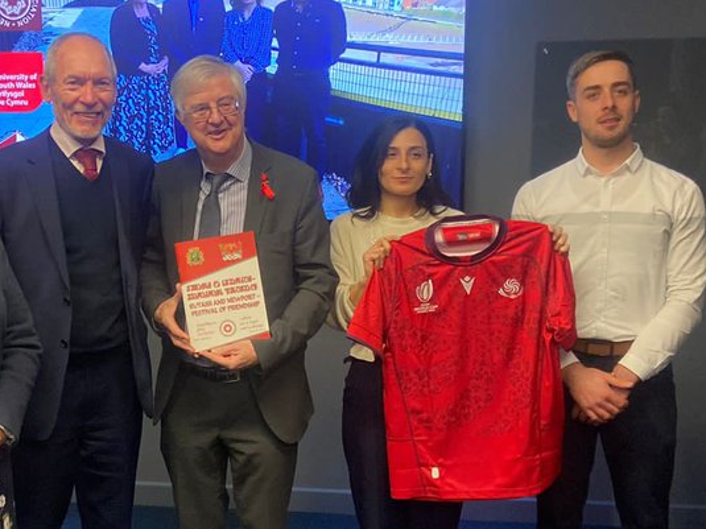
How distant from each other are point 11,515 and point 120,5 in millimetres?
2494

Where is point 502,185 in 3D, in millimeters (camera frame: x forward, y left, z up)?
(4138, -609, 325)

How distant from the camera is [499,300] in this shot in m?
2.54

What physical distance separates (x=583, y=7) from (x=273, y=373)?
228cm

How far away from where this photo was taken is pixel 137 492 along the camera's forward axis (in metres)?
4.34

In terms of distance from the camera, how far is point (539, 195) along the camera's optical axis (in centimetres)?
281

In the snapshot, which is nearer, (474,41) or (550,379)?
(550,379)

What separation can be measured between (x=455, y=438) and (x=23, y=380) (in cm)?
110

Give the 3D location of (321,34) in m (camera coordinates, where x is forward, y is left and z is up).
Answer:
(4.02, 0.14, 0.93)

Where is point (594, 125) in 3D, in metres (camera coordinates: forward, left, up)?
(2.67, -0.63, 0.36)

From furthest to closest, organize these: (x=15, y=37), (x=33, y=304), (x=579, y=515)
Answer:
(x=15, y=37)
(x=579, y=515)
(x=33, y=304)

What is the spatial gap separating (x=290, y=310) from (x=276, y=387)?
0.70ft

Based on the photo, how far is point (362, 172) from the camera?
105 inches

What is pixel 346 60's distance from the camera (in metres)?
4.03

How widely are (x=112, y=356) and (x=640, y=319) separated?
1400 mm

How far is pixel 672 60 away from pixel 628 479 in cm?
195

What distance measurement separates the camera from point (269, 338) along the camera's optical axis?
2.45 metres

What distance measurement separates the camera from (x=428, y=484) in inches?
99.1

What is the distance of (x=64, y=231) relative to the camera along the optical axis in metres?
2.38

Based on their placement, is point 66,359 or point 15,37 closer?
point 66,359

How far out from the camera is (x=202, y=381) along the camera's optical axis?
8.30ft

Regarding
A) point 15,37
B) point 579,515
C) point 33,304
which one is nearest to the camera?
point 33,304

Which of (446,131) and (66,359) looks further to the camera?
(446,131)
